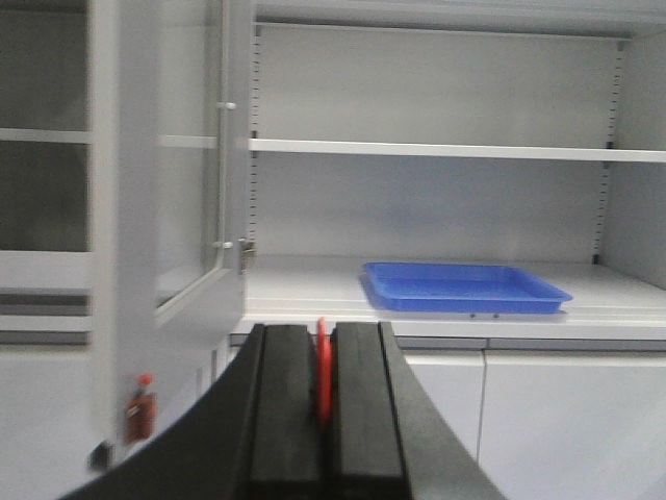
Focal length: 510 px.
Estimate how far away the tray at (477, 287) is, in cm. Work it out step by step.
True size ≈ 34.0 cm
Endpoints: (370, 285), (562, 290)
Apparent size = sqrt((562 - 370)^2 + (290 - 285)^2) = 192 px
Distance from the camera = focal length * true size / apparent size = 510 * 34.0 / 192 = 90.3 cm
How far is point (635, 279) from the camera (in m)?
1.14
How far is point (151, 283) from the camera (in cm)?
45.0
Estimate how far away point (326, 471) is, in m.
0.07
